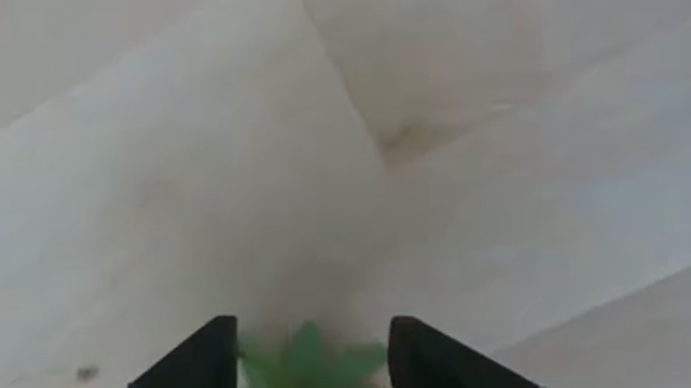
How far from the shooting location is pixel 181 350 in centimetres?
8.4

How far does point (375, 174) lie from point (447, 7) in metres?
0.034

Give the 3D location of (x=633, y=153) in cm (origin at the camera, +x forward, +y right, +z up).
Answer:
(12.1, 5.6, 0.7)

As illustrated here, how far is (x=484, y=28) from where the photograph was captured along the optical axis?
4.51 inches

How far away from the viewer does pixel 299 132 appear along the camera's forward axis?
0.381 ft

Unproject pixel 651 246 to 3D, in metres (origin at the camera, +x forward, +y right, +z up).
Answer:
(0.125, 0.062, -0.011)

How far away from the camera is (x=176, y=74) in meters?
0.112

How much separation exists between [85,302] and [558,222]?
103 millimetres

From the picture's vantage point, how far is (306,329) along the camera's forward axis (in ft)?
0.405

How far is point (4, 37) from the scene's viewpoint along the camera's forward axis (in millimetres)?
109

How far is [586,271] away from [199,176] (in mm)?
83

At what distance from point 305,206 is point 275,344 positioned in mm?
32

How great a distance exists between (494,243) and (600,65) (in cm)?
3.9

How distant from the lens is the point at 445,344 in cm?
9.2

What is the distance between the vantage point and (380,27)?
4.46 inches

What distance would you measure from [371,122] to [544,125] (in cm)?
3.3

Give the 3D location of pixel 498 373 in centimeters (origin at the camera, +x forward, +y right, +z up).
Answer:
(8.1, 2.1, -2.5)

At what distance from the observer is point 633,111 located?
0.119 metres
